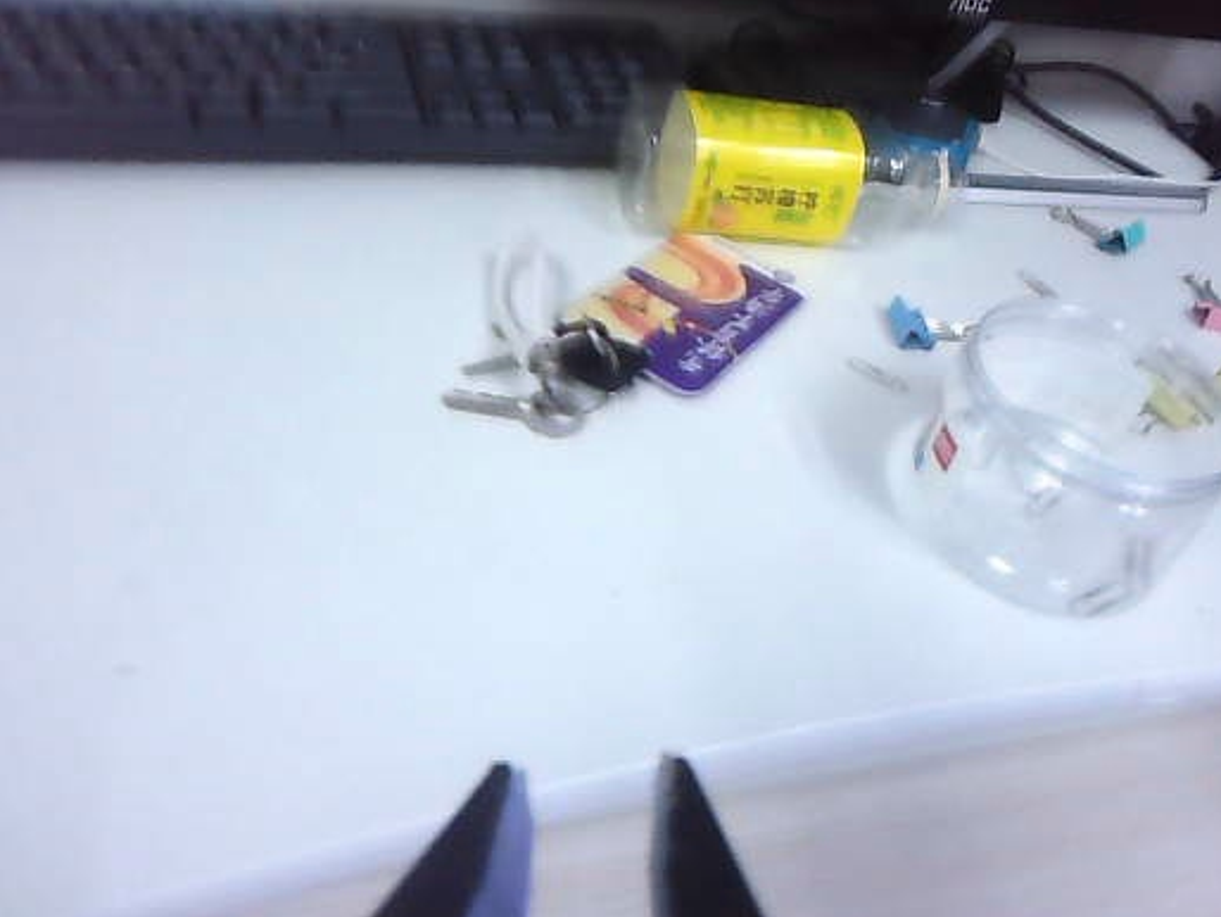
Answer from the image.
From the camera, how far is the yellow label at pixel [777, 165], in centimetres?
48.8 centimetres.
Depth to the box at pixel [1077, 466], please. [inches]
13.6 inches.
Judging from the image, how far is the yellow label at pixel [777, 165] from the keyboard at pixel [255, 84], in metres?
0.240 metres.
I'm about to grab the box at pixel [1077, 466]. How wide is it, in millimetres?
102 millimetres.
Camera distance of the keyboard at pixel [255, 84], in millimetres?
492 millimetres.
